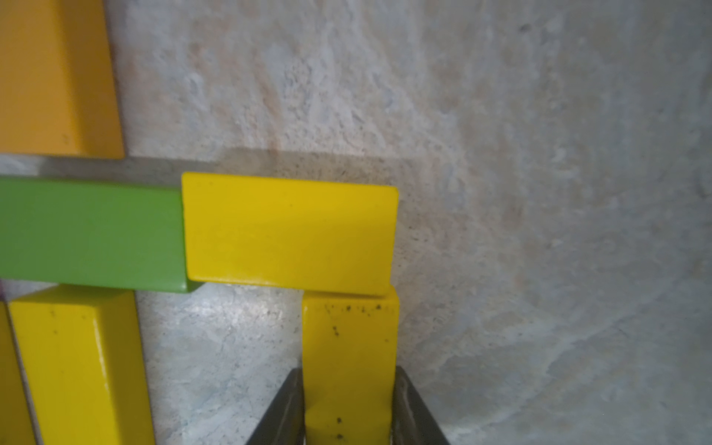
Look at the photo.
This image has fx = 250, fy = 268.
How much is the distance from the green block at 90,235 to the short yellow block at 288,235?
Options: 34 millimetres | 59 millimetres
59 millimetres
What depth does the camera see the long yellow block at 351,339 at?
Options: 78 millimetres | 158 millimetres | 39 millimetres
78 millimetres
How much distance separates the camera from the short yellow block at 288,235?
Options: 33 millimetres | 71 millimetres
71 millimetres
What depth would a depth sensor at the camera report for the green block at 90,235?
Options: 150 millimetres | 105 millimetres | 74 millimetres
74 millimetres
